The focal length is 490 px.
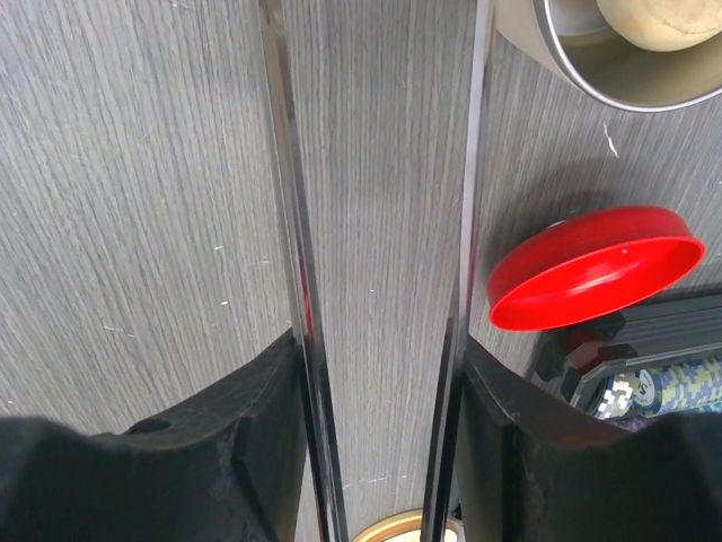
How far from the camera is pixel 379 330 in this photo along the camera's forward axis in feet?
0.961

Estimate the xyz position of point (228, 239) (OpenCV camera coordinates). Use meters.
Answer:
(-0.061, -0.014, 0.231)

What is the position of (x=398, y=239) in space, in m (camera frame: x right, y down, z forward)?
(0.020, -0.016, 0.253)

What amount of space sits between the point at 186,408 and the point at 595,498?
0.220 ft

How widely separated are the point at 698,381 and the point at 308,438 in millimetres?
296

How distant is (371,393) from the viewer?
33.1 centimetres

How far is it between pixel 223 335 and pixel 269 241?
2.59 inches

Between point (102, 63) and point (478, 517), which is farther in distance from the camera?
point (102, 63)

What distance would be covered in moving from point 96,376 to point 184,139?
5.74 inches

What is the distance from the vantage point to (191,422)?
7.6 cm

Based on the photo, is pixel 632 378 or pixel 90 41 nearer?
pixel 90 41

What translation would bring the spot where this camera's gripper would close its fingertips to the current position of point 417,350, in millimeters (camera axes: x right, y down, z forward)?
(31, 32, 165)

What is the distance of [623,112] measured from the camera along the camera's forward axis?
23.5 cm

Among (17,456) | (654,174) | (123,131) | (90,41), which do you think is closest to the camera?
(17,456)

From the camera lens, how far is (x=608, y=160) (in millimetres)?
251

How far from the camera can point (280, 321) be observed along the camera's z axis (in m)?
0.271

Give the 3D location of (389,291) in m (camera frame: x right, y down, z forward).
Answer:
(0.017, 0.012, 0.275)

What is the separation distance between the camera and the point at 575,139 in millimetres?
238

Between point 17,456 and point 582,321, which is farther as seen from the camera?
point 582,321

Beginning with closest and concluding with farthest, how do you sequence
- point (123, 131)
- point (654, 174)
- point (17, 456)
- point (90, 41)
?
point (17, 456) → point (90, 41) → point (123, 131) → point (654, 174)

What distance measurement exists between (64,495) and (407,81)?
0.639 ft

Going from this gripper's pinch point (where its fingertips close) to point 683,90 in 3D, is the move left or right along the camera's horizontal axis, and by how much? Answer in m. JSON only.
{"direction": "right", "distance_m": 0.106}

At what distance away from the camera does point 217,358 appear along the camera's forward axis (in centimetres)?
27.7

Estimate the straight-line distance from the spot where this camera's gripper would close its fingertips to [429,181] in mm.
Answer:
110

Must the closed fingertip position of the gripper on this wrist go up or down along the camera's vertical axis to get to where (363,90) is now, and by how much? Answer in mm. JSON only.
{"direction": "up", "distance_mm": 94}

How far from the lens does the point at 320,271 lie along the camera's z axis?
25.5 cm

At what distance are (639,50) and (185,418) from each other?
19.5 cm
